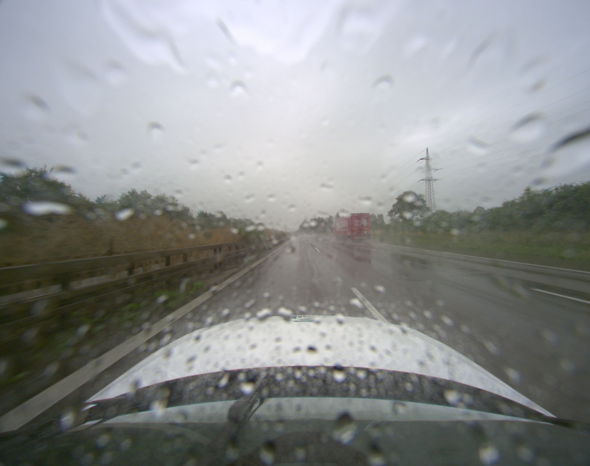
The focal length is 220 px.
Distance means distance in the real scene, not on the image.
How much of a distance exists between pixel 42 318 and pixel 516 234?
87.4ft

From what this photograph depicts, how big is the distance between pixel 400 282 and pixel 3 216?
8353 millimetres

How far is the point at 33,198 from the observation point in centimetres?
2743

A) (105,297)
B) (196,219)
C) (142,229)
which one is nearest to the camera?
(105,297)

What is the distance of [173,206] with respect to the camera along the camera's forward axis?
52.3 m

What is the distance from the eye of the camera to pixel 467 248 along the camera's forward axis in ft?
60.6

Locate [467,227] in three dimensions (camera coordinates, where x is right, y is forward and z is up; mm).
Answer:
(19090, 25071, 427)

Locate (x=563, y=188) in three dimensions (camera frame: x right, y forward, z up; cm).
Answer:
(2035, 1698, 328)

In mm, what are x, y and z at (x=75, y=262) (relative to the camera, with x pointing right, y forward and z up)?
(-3491, 3447, -481)

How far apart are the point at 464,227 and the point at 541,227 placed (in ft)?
27.0

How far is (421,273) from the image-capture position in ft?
25.5

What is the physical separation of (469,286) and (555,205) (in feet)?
67.1

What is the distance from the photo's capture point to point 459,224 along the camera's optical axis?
26354 mm

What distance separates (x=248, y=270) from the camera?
31.3 feet

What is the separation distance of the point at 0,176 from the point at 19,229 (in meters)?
36.0

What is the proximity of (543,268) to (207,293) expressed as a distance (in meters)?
12.0

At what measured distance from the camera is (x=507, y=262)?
33.1ft

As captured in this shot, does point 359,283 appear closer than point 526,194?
No

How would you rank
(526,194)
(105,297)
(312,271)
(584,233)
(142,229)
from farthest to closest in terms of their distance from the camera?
(526,194) > (584,233) > (312,271) > (142,229) > (105,297)

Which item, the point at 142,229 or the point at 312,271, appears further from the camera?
the point at 312,271

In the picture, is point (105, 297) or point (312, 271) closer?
point (105, 297)

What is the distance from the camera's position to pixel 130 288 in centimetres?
426

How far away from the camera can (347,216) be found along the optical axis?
28.6 m
